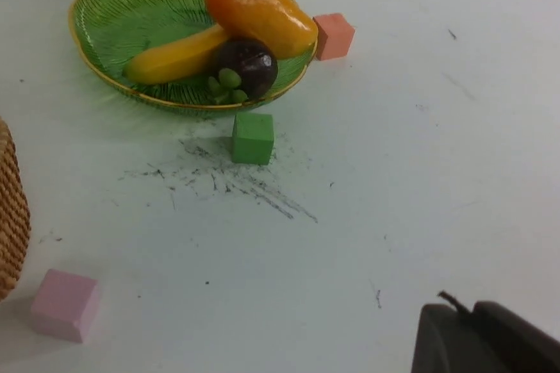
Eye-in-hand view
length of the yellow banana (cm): 9.5
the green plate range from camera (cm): 62.7
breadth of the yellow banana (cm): 3.4
